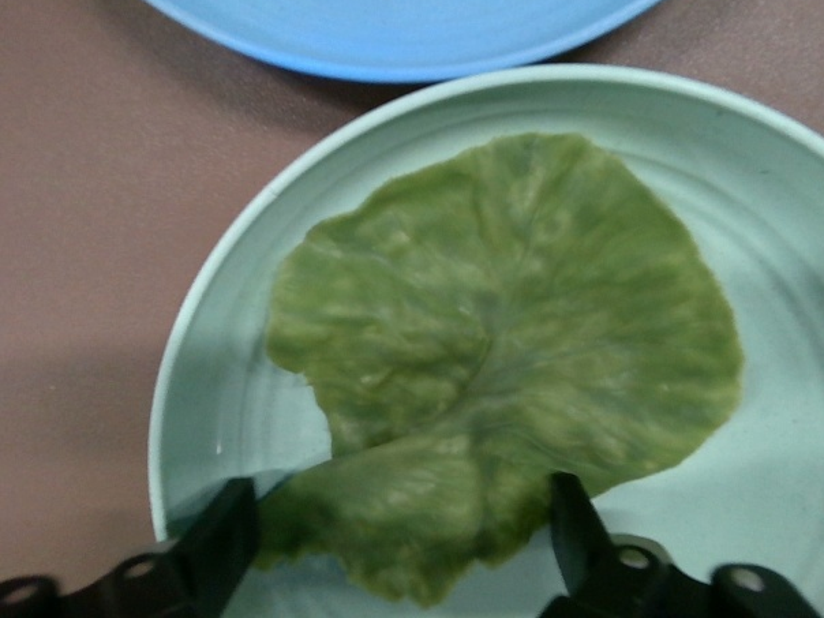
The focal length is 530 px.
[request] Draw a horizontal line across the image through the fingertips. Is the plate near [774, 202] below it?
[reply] No.
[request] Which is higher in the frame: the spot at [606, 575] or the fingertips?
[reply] The fingertips.
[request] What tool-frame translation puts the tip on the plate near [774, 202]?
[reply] Right 9.0 cm, up 8.5 cm, back 3.1 cm.
